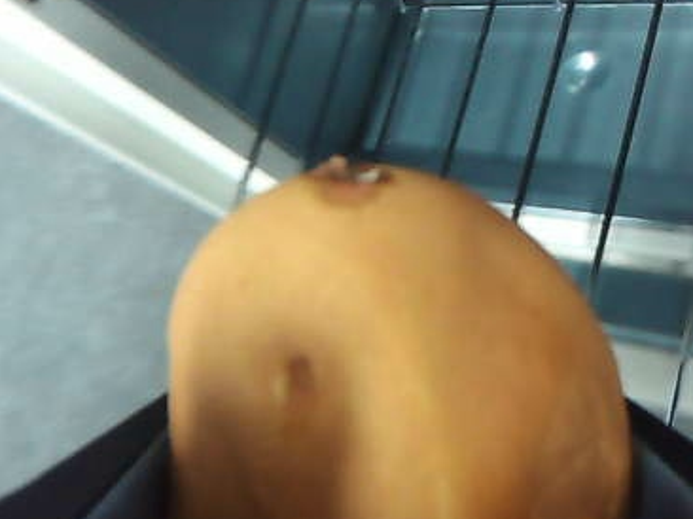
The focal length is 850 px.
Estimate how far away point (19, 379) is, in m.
0.388
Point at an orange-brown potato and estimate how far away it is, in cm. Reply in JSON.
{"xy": [400, 438], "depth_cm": 8.5}
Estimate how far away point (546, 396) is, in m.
0.090
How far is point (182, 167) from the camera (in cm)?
26.4
